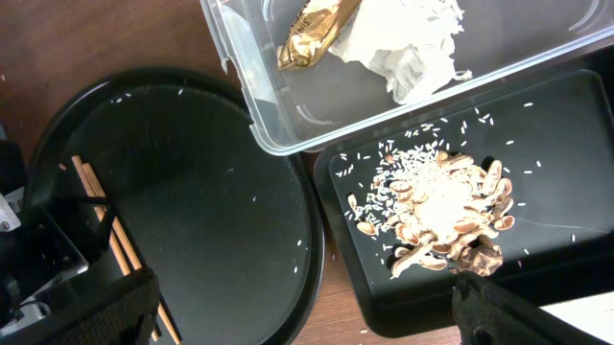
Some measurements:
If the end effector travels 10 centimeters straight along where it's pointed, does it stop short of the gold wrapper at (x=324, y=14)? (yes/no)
Yes.

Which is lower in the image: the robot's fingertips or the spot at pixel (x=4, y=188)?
The robot's fingertips.

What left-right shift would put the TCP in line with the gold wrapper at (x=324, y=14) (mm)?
17 right

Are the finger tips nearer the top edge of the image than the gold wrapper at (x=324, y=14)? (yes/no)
No.

